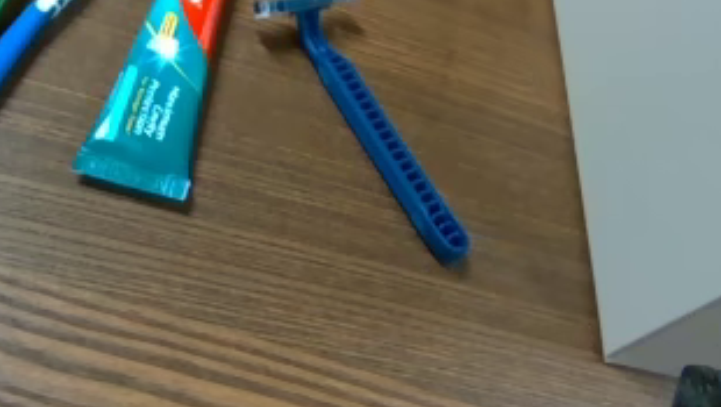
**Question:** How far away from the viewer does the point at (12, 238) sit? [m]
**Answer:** 0.205 m

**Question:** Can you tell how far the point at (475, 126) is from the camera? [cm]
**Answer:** 29.3 cm

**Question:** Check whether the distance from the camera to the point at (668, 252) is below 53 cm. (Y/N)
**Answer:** Y

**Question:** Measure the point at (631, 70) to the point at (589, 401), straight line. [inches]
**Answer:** 4.5 in

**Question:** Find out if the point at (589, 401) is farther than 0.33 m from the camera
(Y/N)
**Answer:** N

